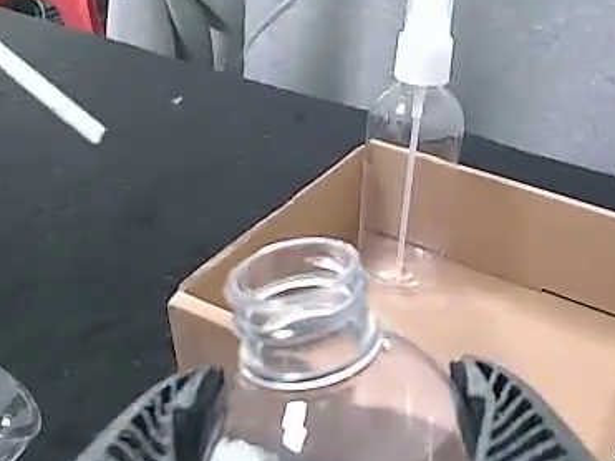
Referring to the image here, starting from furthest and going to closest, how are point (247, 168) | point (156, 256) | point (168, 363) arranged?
point (247, 168) → point (156, 256) → point (168, 363)

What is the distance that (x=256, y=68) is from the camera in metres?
0.649

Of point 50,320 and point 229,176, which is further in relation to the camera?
point 229,176

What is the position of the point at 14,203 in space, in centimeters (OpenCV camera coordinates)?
(-15.1, -1.4, 40.2)

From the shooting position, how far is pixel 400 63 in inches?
11.88

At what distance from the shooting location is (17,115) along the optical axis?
479 mm

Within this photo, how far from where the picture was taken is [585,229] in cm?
32.2

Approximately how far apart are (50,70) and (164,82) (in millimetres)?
80

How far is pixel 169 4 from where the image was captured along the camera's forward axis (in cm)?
65.1

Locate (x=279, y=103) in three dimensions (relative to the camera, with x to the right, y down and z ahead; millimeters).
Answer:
(-18, -83, 496)

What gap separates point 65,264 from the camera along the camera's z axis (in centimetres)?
36.1

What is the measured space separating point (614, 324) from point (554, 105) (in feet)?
1.032

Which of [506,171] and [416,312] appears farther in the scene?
[506,171]

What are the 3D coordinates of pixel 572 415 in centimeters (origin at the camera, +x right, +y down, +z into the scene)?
(10.5, 7.3, 29.0)

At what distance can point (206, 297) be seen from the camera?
28.4 cm

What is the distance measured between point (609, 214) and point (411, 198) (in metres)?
0.084

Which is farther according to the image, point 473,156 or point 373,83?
point 373,83

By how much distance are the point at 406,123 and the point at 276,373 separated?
0.698ft

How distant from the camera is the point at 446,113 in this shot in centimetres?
30.6

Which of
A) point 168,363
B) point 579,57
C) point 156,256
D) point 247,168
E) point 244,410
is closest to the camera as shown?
point 244,410

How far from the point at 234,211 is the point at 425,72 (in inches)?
5.55

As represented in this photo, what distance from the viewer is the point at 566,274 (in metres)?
0.337

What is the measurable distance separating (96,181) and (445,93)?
206 mm
